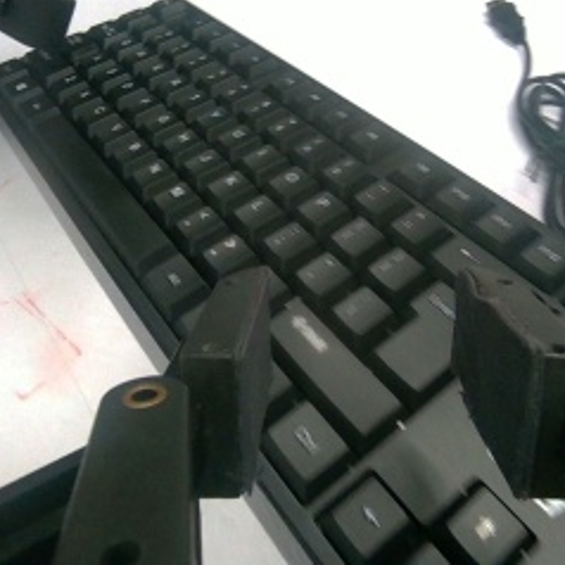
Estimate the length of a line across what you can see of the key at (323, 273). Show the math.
True size ≈ 1.3 cm
Opposite edges: (308, 289), (335, 262)
Size in the image = sqrt((335 - 308)^2 + (289 - 262)^2) = 38 px
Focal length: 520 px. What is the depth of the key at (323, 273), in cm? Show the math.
Depth = focal length * true size / size in the image = 520 * 1.3 / 38 = 17.8 cm
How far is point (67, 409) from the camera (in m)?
0.166
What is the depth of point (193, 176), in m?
0.205
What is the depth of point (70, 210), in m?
0.206
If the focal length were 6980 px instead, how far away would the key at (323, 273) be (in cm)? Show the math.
Depth = focal length * true size / size in the image = 6980 * 1.3 / 38 = 238.8 cm
